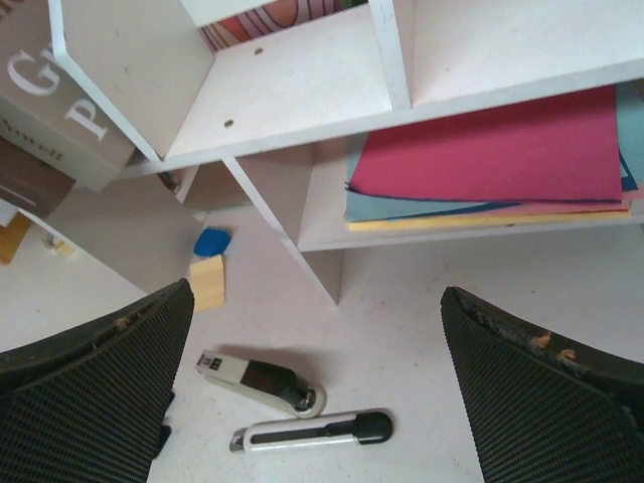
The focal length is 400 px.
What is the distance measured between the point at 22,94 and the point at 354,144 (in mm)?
281

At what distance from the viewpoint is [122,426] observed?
3.85 inches

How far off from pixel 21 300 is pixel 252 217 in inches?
17.98

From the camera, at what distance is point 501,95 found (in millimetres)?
216

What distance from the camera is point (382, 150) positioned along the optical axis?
38.5cm

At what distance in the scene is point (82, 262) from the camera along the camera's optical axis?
698mm

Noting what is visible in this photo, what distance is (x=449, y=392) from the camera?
0.37 m

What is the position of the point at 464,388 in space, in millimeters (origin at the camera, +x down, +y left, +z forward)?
(46, -46, 127)

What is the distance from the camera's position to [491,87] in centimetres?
21.6

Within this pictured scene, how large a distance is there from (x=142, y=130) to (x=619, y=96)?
0.38 meters

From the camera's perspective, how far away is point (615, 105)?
323 millimetres

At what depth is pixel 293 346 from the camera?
0.45 m

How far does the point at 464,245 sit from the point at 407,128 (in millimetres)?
150

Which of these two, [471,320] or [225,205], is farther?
[225,205]

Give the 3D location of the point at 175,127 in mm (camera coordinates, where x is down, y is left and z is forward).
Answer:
(-93, 114, 311)

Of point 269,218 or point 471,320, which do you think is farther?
point 269,218

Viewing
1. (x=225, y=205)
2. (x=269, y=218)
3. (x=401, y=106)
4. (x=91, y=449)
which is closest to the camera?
(x=91, y=449)
